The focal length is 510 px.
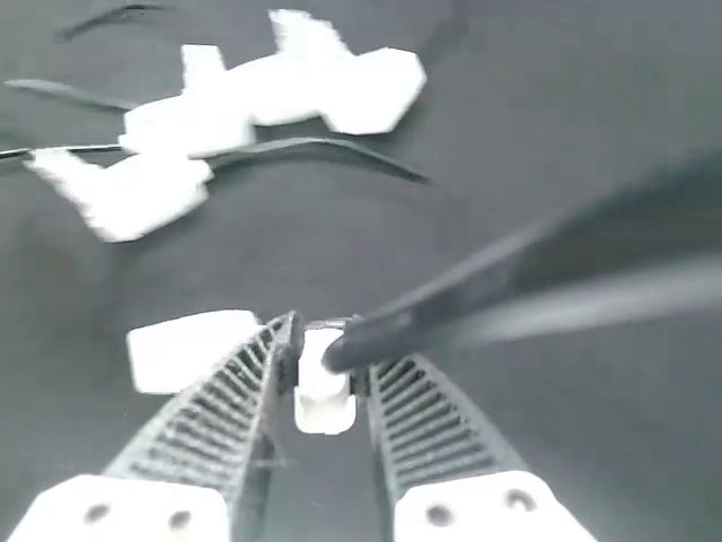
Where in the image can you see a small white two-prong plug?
(322,396)

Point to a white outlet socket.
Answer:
[185,347]

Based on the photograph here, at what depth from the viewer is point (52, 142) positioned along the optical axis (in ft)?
0.966

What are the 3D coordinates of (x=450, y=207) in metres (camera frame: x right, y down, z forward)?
(0.051, -0.030, 0.275)

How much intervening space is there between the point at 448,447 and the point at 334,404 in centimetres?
3.7

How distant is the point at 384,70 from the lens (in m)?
0.277

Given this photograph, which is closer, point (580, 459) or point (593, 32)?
point (580, 459)

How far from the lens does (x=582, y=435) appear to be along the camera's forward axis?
23.2 centimetres

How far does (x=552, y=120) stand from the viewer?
294mm

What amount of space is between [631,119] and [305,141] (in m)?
0.186

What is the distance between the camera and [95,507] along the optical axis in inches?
2.90

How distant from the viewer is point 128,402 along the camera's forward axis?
0.241m

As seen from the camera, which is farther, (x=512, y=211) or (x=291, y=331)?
(x=512, y=211)

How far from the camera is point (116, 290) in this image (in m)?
0.261

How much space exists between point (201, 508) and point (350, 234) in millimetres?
204

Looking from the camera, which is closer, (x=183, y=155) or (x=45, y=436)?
(x=45, y=436)

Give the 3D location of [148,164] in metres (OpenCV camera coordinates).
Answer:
(-0.108, -0.052, 0.268)

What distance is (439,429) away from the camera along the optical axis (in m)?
0.091

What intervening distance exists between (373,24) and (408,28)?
0.022m
